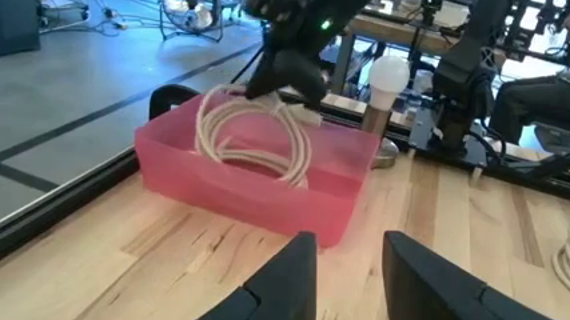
Would you say the pink bin at (243,194) is left or right of the gripper? Answer: left
how much further forward from the gripper tips to the pink bin at (243,194) Answer: about 0.329m
